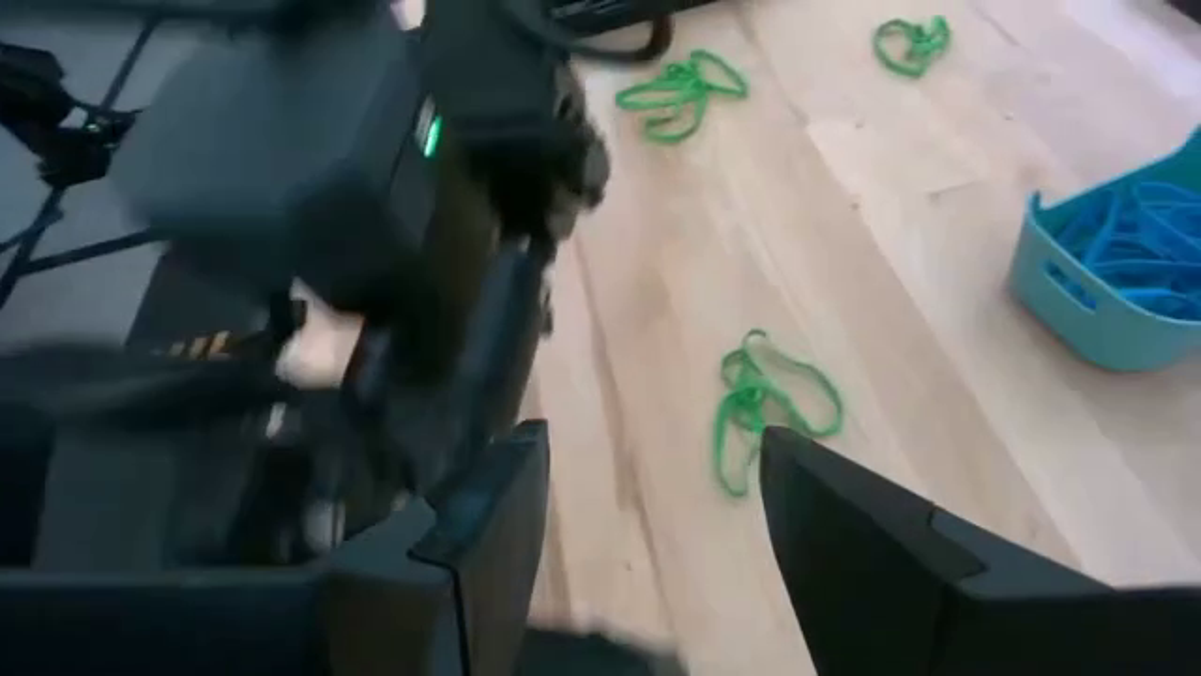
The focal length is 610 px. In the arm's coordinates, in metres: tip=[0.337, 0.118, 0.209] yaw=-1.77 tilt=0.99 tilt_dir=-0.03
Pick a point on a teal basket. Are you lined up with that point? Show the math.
Teal basket: at (1128, 338)
Going straight down, the gripper lands at: (740, 638)
Offset right in the image ≈ 0.200 m
Offset up in the image ≈ 0.121 m
Image right, in the arm's axes = (cos(yaw), sin(yaw)) = (cos(-1.77), sin(-1.77)) = (-0.198, -0.980)
Image up, in the arm's axes = (-sin(yaw), cos(yaw)) = (0.980, -0.198)
Move = offset right × image right + offset up × image up = 0.200 × (-0.198, -0.980) + 0.121 × (0.980, -0.198) = (0.079, -0.220) m
Target = tip + move = (0.337, 0.118) + (0.079, -0.220) = (0.416, -0.102) m
Length of the move = √(0.079² + (-0.220)²) = 0.234 m
Lined up (within 0.02 m)? 0.234 ≥ 0.02, so no
